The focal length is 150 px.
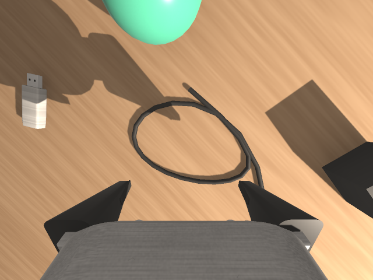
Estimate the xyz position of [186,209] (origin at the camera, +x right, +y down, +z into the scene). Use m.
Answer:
(0.000, 0.073, 0.163)

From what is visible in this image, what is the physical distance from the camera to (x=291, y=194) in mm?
146

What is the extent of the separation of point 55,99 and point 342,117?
26.8 cm

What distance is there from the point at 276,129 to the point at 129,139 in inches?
5.50

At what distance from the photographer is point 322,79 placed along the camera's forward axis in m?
0.126

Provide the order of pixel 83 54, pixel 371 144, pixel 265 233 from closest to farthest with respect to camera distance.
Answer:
pixel 265 233 → pixel 371 144 → pixel 83 54

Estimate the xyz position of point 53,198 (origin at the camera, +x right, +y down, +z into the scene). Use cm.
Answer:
(-15.7, 6.9, 18.3)

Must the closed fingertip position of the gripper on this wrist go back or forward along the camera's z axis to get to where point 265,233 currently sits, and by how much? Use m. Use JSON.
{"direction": "back", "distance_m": 0.063}

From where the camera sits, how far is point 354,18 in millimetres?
116

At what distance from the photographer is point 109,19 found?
13.8 centimetres

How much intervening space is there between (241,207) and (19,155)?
0.251 m

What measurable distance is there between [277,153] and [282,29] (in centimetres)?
10.2

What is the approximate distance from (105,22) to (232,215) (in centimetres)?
21.9

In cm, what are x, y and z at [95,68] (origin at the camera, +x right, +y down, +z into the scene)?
(-8.7, -6.9, 14.8)

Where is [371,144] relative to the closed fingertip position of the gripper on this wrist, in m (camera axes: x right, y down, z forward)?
(0.150, -0.027, 0.014)

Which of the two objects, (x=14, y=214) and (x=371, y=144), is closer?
(x=371, y=144)

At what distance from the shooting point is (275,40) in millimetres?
125

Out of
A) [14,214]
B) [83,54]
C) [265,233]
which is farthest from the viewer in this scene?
[14,214]

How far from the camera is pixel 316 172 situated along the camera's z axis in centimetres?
14.0

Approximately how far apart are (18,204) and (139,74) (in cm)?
22.0

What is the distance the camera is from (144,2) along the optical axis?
0.267 feet

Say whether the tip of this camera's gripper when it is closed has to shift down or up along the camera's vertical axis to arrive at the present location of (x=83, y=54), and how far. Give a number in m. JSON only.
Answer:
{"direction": "up", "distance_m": 0.112}

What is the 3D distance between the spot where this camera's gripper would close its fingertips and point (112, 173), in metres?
0.096

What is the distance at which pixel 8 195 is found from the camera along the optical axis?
190mm

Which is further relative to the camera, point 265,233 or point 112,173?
point 112,173

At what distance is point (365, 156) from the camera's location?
12.0 centimetres

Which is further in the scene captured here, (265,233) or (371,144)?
(371,144)
